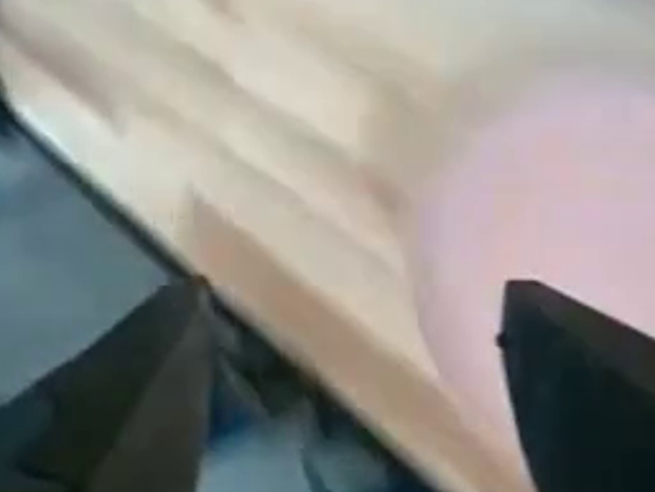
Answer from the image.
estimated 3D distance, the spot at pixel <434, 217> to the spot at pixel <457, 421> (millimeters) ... 113
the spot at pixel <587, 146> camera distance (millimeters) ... 384
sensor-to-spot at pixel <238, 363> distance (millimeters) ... 561
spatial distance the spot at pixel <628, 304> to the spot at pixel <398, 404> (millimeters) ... 153
